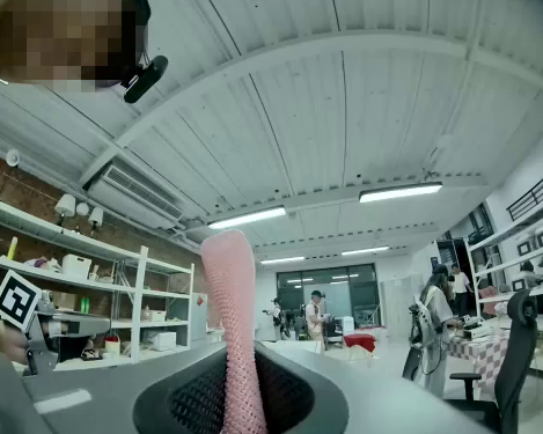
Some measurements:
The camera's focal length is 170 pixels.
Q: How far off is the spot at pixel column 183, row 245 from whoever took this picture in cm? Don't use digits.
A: Three hundred thirty-two centimetres
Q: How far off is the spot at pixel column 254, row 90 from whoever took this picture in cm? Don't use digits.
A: One hundred forty-one centimetres
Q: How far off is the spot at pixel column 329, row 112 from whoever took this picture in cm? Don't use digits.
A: One hundred sixty-three centimetres
